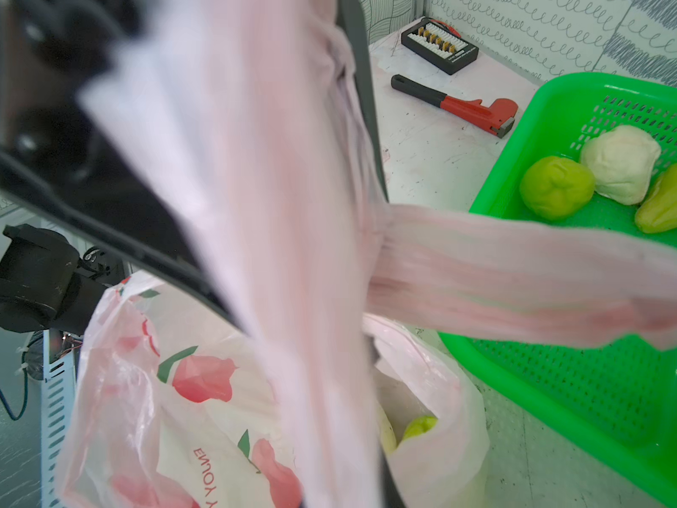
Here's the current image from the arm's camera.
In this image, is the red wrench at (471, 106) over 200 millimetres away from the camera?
Yes.
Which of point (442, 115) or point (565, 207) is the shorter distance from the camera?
point (565, 207)
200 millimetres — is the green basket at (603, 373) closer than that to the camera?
No.
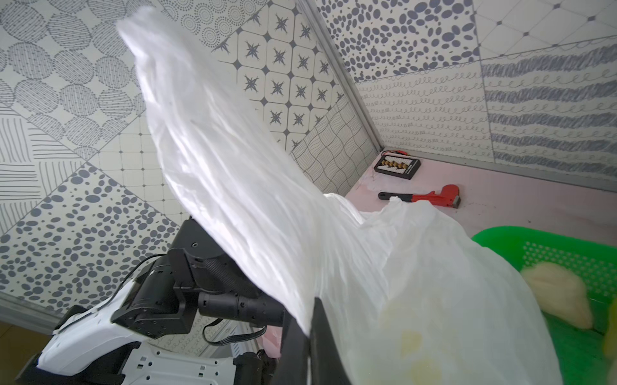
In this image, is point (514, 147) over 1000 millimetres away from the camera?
No.
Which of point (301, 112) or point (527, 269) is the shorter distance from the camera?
point (527, 269)
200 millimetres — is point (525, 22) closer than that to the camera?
No.
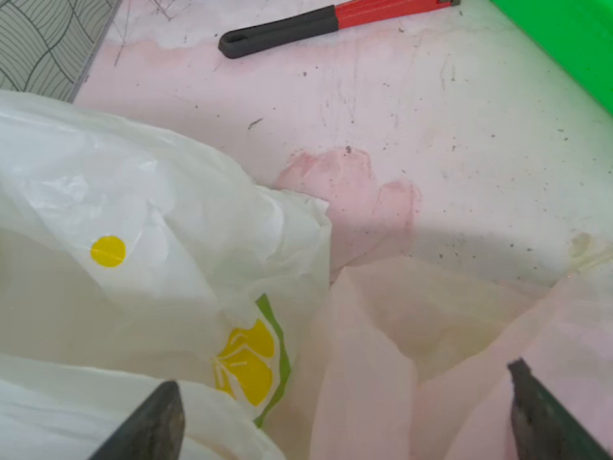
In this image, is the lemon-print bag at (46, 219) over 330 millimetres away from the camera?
No.
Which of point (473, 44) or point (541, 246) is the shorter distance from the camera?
point (541, 246)
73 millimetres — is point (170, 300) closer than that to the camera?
No.
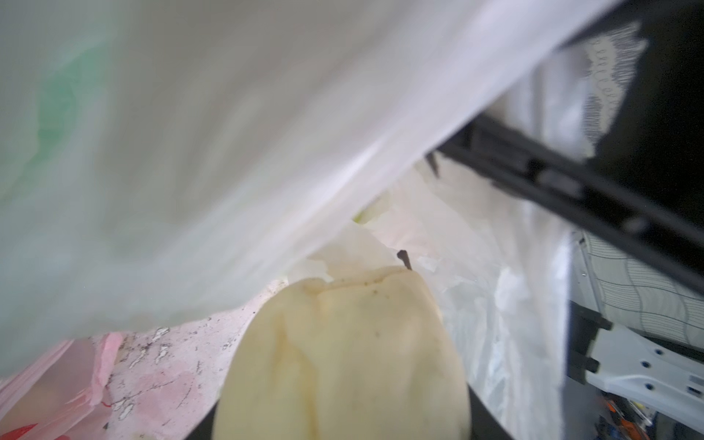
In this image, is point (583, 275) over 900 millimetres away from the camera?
No.
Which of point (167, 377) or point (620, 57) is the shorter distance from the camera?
point (167, 377)
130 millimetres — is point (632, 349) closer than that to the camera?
No.
